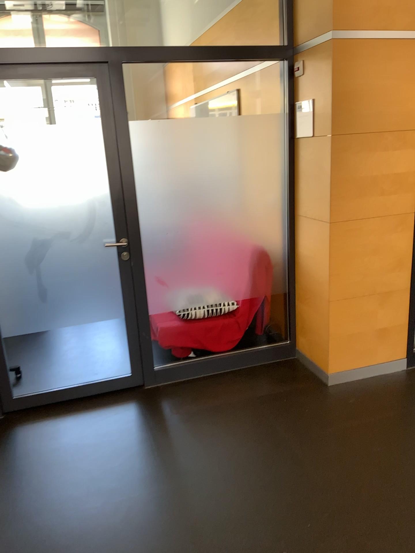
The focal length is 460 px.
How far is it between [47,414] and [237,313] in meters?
1.43

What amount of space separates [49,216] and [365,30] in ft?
6.85

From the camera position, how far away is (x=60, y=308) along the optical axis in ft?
9.50

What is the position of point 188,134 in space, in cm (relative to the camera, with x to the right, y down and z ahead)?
(-12, -85, 286)

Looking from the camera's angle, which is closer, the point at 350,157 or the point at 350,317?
the point at 350,157

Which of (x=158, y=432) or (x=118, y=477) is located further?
(x=158, y=432)

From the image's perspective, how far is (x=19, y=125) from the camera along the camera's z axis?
8.51ft

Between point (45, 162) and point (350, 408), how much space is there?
91.0 inches

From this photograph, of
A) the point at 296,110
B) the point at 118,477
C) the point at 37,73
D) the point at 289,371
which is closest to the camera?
the point at 118,477

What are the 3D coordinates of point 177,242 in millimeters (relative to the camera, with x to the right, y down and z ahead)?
(-192, -187, 3010)

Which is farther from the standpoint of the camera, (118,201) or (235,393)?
(235,393)

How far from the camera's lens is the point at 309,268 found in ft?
10.1

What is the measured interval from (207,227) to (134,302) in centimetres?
69

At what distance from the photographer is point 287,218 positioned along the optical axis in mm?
3221

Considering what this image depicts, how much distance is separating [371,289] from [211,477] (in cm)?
154

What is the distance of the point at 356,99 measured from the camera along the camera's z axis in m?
2.61

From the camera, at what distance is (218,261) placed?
3148mm

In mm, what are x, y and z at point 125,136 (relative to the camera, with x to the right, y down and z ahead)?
(-484, -801, 2738)

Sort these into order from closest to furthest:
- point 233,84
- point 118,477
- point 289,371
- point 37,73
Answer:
point 118,477 → point 37,73 → point 289,371 → point 233,84

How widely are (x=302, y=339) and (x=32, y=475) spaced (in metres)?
1.92

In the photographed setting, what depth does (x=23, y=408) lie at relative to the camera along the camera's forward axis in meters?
2.89

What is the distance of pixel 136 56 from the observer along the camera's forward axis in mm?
2666

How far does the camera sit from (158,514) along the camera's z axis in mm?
2037
